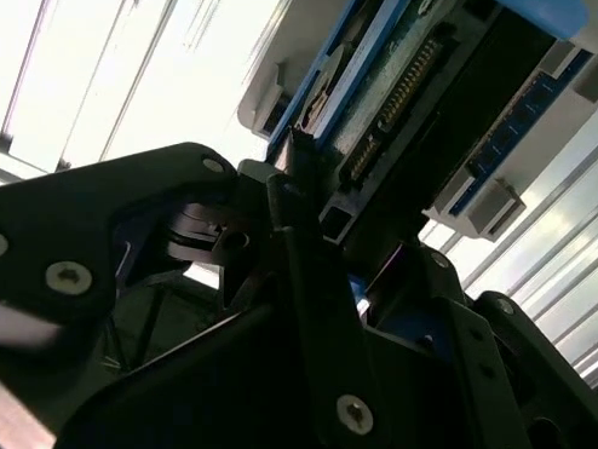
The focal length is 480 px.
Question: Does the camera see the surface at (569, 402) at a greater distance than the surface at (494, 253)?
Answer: No.

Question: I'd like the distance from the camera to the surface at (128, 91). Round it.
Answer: 31 cm.

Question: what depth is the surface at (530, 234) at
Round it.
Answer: 38 cm.

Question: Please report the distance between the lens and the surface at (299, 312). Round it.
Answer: 8 cm.

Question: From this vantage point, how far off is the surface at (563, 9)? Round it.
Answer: 10 cm.

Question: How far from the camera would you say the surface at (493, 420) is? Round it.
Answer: 8 cm.

